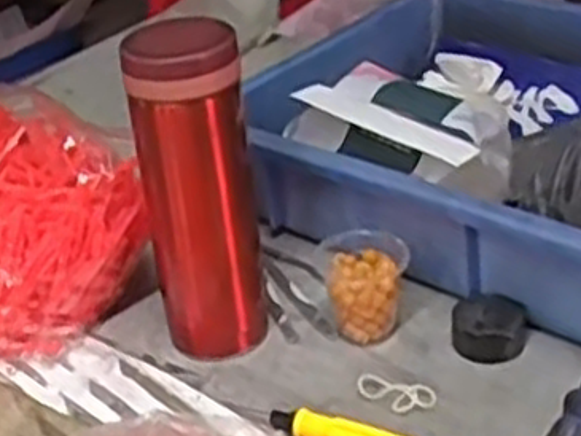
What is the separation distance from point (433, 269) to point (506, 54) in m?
0.275

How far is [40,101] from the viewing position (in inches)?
26.20

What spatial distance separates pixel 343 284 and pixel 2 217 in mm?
194

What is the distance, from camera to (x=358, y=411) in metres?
0.548

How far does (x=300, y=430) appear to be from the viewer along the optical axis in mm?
531

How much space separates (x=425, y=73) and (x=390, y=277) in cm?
31.8

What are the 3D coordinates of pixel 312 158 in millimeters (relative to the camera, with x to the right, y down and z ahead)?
(13, -36, 631)

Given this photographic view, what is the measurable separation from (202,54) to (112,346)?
0.198 metres

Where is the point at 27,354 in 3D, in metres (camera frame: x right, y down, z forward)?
(-0.153, 0.079, 0.601)

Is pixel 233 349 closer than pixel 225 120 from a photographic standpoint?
No

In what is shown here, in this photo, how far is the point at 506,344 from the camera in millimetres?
570

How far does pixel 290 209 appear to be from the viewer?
68.3cm

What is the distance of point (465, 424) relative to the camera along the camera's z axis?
543 millimetres

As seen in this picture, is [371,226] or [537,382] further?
[371,226]

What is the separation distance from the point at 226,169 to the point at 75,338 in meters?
0.147

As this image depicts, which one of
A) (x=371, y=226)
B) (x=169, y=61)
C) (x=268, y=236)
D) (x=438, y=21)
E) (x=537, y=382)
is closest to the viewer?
(x=169, y=61)

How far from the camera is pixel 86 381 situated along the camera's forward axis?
582 millimetres

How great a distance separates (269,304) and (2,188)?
17.2 centimetres

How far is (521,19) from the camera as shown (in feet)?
2.703

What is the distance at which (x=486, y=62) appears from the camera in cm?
82.3

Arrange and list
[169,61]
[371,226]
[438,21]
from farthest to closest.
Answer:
1. [438,21]
2. [371,226]
3. [169,61]

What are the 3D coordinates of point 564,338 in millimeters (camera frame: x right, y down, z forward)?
(147, 65, 586)
